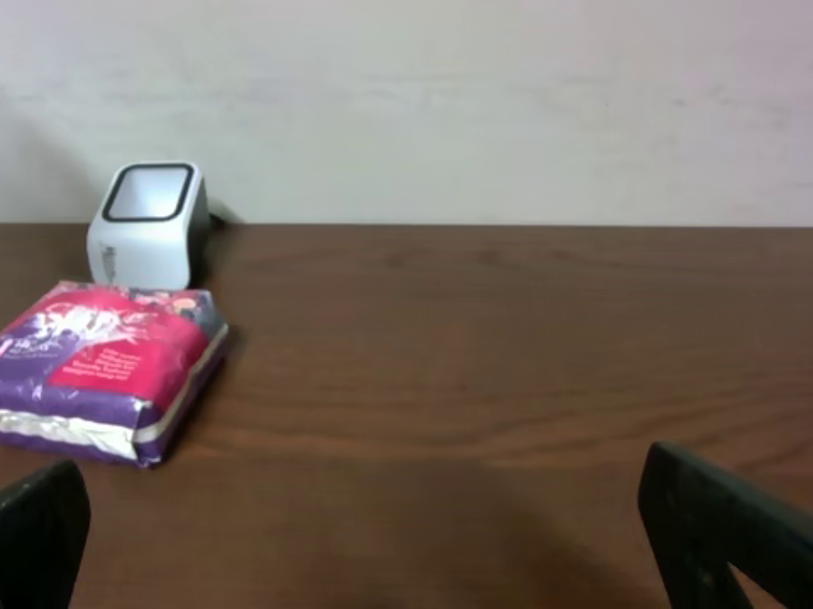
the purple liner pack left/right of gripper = left
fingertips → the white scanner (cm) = 41.8
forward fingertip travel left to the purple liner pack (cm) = 17.7
